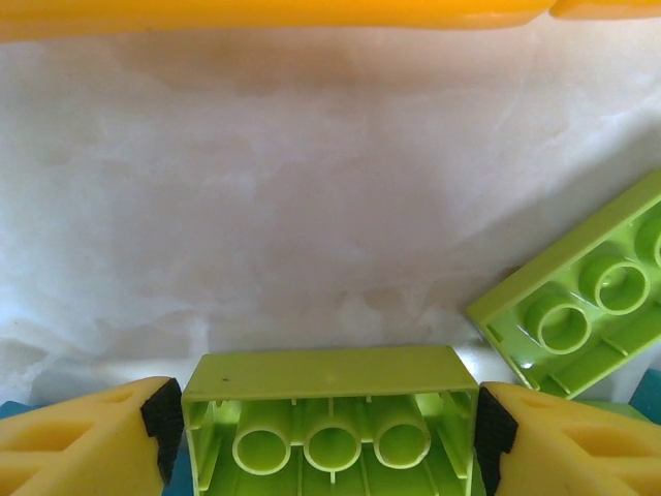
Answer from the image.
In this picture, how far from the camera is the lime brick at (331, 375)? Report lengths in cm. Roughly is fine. about 9 cm
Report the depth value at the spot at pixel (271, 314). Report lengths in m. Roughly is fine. about 0.11 m
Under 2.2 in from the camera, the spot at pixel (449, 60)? no
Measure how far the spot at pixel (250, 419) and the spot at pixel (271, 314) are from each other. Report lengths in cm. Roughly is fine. about 3 cm
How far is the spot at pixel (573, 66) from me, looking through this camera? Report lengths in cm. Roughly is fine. about 9 cm
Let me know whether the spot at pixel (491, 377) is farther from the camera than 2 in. yes
